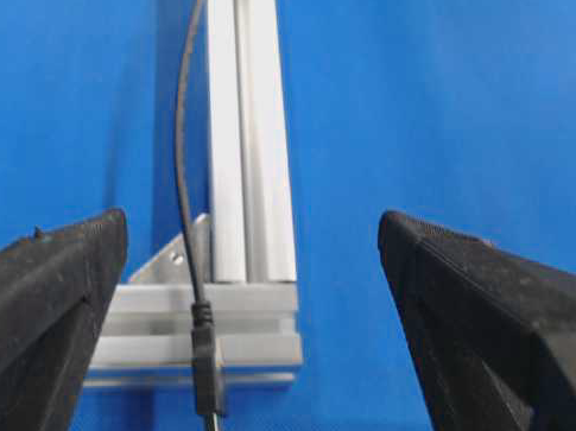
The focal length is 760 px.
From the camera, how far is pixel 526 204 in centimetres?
33.9

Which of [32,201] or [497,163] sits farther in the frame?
[497,163]

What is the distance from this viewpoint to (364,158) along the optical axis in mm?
338

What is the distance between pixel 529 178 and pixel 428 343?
0.765ft

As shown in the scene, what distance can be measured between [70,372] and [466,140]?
26.2 cm

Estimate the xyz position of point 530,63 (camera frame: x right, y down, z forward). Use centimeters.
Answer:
(12.1, -7.6, 38.2)

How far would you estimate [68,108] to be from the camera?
1.072ft

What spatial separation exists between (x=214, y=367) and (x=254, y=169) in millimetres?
92

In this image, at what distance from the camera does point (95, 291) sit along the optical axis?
136 mm

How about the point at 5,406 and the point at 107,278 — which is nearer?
the point at 5,406

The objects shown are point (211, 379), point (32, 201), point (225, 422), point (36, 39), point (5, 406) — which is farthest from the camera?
point (36, 39)

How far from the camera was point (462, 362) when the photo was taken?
124 mm

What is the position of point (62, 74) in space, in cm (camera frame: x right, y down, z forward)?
(-10.2, -6.4, 33.5)

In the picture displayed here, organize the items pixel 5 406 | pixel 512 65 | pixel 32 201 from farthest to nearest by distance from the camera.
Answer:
1. pixel 512 65
2. pixel 32 201
3. pixel 5 406

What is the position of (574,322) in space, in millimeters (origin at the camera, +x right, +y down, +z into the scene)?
(33, 12, 88)

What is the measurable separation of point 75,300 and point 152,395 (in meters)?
0.160

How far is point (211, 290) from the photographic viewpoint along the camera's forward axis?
27.0cm

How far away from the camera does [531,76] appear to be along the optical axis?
37.8cm

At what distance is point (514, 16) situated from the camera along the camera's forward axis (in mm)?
398

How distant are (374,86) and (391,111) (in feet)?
0.052

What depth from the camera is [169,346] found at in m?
0.259

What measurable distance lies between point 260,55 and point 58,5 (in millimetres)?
107

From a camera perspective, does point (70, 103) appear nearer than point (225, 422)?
No
